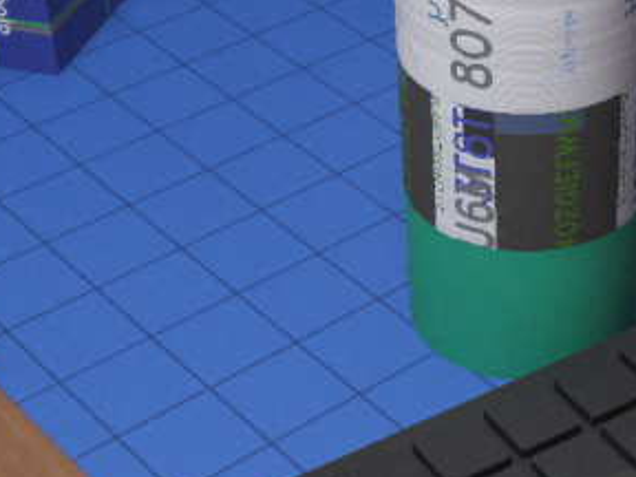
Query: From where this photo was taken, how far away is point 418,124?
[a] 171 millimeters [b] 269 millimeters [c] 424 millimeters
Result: c
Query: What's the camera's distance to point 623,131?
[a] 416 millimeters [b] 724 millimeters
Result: a
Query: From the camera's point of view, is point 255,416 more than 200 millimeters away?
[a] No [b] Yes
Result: b
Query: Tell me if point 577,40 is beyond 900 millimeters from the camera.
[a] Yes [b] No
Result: b
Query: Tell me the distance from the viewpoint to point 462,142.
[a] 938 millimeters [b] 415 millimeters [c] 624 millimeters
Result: b
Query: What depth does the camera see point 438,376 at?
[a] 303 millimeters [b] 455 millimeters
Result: b
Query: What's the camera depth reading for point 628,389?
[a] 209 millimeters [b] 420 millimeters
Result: b
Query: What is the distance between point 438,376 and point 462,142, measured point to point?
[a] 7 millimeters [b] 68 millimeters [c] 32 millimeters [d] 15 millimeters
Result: b
